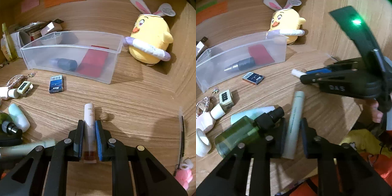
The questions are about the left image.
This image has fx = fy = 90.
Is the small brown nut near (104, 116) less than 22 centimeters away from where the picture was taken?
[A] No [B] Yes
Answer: B
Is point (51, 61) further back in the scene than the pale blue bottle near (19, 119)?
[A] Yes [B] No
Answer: A
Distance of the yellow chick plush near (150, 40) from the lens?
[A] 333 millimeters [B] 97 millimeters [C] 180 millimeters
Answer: C
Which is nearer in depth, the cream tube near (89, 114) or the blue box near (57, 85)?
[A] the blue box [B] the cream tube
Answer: B
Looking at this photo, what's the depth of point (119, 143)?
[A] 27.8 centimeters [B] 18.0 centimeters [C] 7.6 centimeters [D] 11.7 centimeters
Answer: C
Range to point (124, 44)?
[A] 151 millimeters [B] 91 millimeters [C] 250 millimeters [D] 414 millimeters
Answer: C
